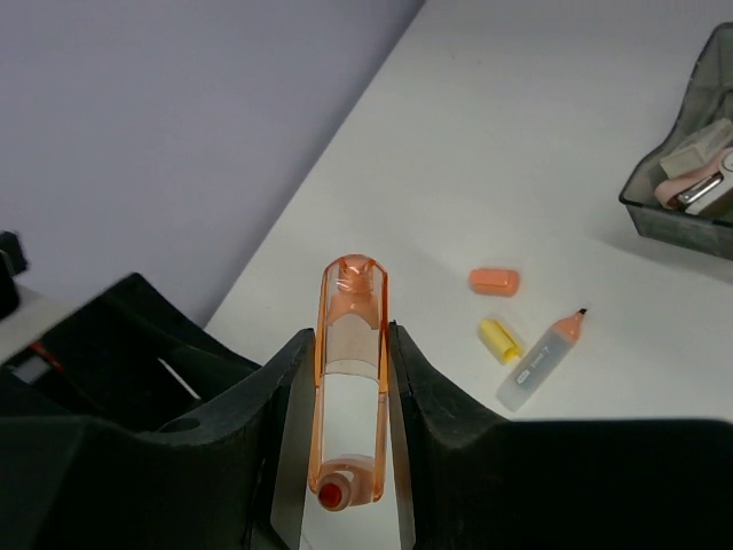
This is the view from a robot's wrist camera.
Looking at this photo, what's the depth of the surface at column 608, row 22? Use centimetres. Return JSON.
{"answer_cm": 48}
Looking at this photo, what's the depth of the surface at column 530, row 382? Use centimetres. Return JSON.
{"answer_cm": 37}
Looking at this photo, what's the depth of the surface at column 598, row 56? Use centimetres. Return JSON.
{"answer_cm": 47}
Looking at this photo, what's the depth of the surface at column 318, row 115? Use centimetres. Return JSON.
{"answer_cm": 70}
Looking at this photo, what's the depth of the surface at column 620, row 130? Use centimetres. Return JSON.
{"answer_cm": 42}
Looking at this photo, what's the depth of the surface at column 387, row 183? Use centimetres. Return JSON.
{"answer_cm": 59}
